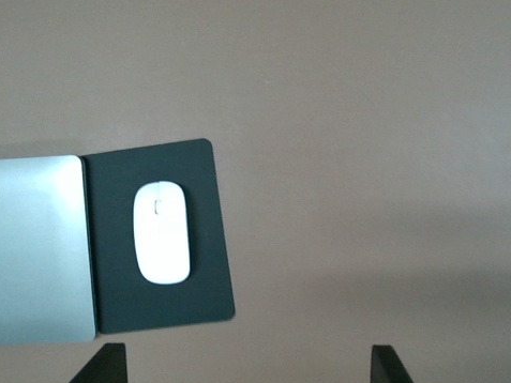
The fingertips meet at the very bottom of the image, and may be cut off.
How much lateral travel brings the tool tip in line with the mouse? Tell me briefly. Answer: 11.4cm to the left.
Along the direction of approach, how far does the mouse lie ahead of the tips? Tell me briefly. Answer: Roughly 29.7cm.
My hand camera: how far up or down to the mouse from my aim? Tell me briefly. Answer: Looks like 1.2cm up.
